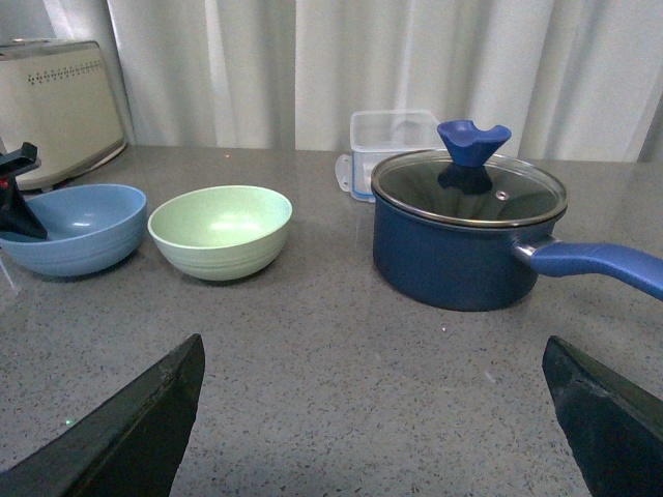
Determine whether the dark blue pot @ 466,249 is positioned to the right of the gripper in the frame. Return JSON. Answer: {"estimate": true}
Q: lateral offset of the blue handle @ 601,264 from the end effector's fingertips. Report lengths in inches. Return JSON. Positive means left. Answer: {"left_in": -6.3}
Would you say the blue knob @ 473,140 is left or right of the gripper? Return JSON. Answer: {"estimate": "right"}
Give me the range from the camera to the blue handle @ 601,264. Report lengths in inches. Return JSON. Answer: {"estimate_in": 10.1}
